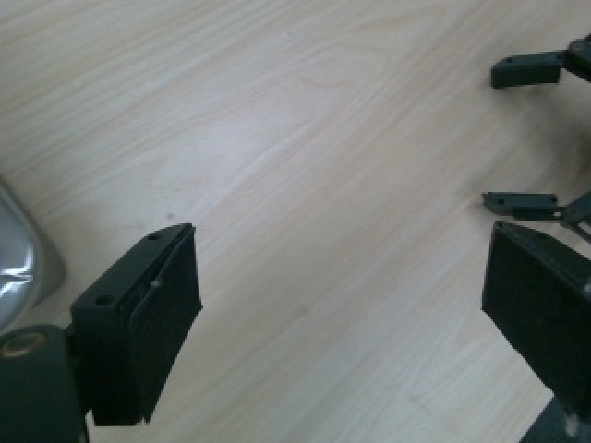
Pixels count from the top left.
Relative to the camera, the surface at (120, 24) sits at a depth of 211 mm.
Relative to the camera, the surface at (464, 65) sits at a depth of 267 mm.
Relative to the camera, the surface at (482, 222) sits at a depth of 255 mm.
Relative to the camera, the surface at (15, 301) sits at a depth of 115 mm.
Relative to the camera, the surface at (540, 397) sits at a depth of 250 mm.
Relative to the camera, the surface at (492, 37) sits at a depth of 277 mm.
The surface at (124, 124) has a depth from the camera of 206 mm.
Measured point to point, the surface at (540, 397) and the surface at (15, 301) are 286 mm apart.
